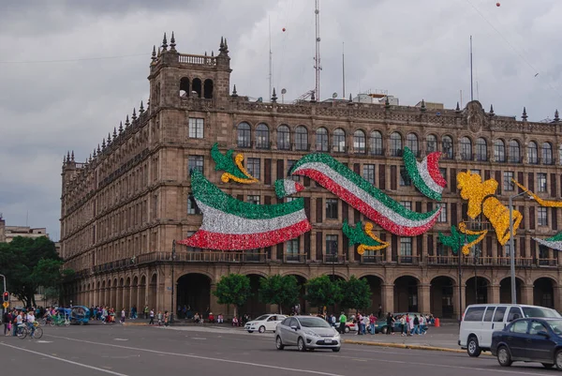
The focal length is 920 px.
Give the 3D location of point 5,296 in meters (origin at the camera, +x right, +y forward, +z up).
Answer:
(-18.78, 62.41, -7.40)

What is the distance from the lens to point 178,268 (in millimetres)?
79688

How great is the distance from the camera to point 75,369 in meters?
26.1

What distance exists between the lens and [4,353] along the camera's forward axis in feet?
112

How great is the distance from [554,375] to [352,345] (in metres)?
20.8

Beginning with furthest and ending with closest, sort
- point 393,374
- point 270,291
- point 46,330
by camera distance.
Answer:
point 270,291 → point 46,330 → point 393,374

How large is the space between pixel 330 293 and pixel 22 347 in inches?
1569

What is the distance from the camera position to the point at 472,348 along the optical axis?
3469 centimetres

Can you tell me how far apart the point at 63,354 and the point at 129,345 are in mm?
7925

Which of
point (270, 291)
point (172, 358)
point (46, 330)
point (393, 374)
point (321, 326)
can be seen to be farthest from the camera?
point (270, 291)

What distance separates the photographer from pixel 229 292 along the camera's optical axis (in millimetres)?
75062

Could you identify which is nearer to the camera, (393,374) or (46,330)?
(393,374)

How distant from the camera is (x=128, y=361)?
96.8ft

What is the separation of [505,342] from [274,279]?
4771 centimetres

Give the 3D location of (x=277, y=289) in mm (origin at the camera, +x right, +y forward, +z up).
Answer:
(-270, 75500, -8334)

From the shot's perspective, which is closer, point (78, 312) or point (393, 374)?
point (393, 374)

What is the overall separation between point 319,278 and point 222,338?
27.4 meters

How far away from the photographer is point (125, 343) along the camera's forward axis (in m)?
42.8

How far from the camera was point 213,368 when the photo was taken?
26.9 metres

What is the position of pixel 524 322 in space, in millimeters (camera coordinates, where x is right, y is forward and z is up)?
(7617, 28719, -4198)

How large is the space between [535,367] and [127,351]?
15.5m

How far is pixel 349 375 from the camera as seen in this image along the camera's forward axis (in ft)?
78.4

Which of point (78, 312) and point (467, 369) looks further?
point (78, 312)
